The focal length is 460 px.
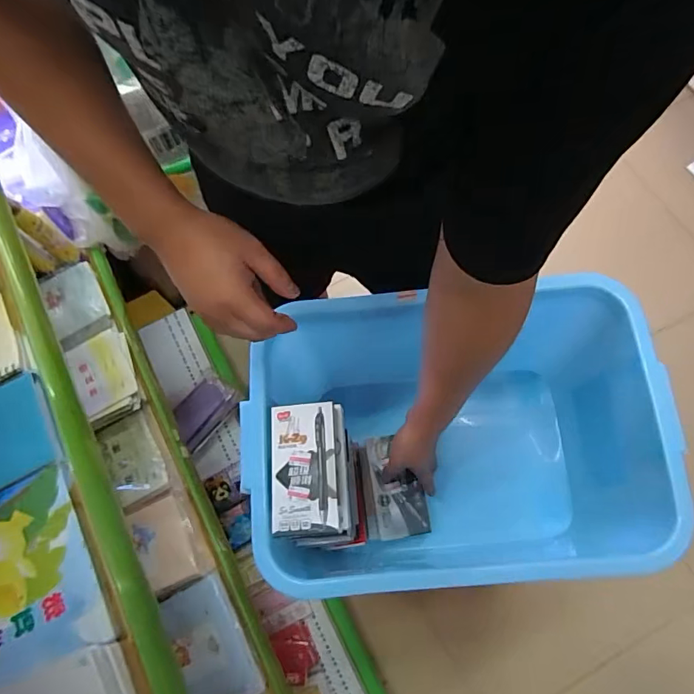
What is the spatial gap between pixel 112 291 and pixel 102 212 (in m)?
0.139

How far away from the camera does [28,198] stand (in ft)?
2.954

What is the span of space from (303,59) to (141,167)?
199 millimetres

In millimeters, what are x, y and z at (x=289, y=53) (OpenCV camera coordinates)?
(-28, -146, 259)

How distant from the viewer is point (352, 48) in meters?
0.236

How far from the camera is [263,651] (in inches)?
25.48

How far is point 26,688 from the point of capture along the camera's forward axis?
1.282ft

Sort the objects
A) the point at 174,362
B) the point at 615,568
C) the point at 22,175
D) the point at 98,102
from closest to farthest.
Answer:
1. the point at 98,102
2. the point at 615,568
3. the point at 22,175
4. the point at 174,362

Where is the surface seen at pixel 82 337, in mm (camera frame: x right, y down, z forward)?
(-456, -8, 848)

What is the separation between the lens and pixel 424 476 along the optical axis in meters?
0.650

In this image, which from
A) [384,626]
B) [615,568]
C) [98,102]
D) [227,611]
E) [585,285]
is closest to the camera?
[98,102]

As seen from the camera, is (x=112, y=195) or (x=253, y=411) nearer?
(x=112, y=195)

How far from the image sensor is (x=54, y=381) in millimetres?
545

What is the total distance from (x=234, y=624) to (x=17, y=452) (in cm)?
37.4

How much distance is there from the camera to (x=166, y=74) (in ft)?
0.944

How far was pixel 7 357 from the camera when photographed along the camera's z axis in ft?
1.761

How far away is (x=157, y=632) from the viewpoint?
433 mm

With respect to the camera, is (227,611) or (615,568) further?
(227,611)

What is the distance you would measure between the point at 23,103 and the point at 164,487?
1.739 feet

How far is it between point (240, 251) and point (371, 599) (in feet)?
3.243

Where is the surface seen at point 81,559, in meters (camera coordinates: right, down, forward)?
(-0.252, 0.206, 0.438)

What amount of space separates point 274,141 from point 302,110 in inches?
1.15

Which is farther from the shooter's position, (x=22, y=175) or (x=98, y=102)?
(x=22, y=175)
